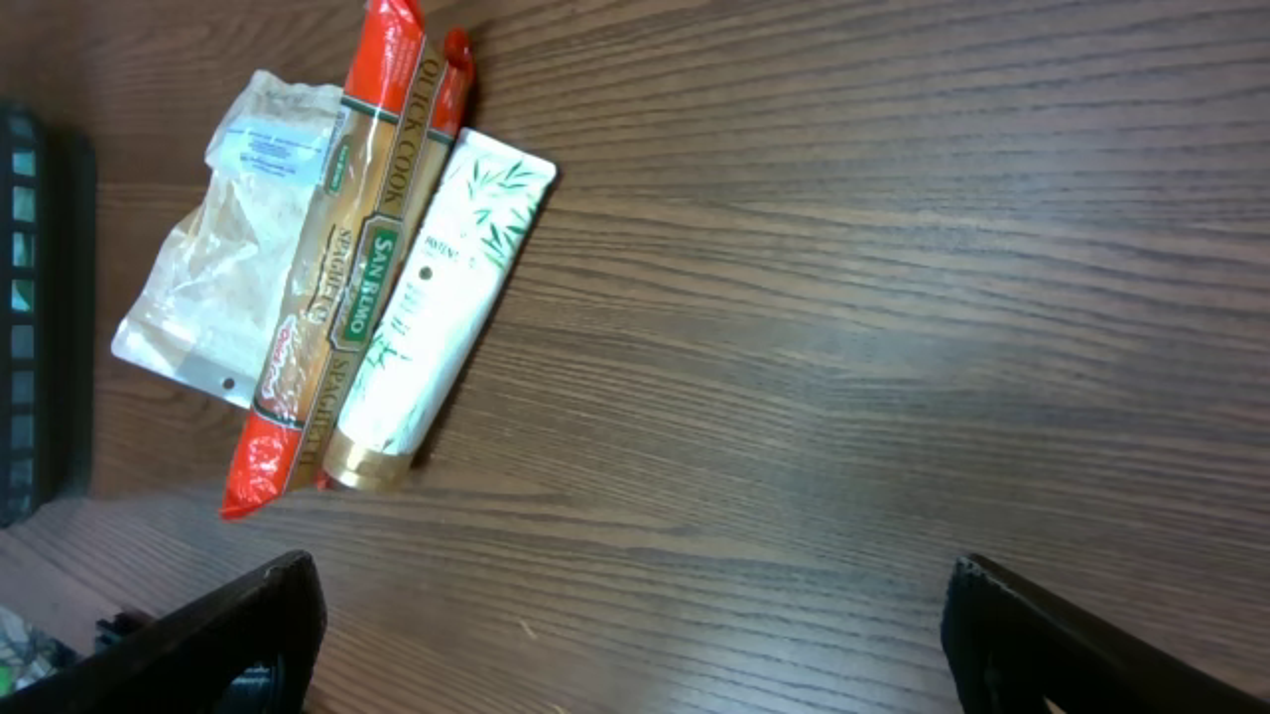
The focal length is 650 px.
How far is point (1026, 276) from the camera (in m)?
0.263
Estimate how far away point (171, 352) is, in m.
0.435
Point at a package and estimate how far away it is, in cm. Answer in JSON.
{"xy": [195, 328], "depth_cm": 43.4}
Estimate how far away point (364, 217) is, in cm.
34.7
